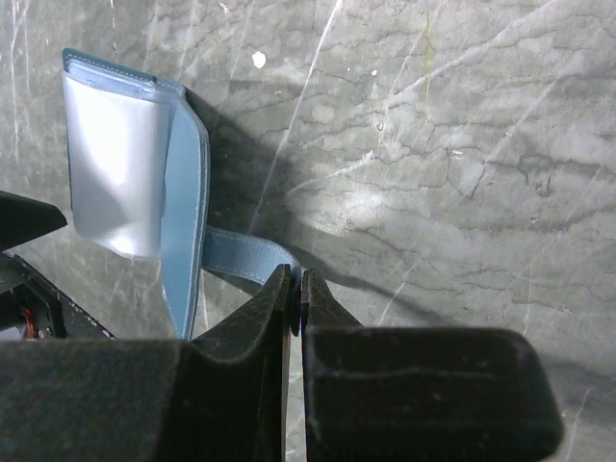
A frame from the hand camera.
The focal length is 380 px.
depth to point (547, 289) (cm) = 12
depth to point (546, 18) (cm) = 10
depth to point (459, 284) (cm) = 13
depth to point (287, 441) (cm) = 8
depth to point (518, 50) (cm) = 11
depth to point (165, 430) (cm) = 3
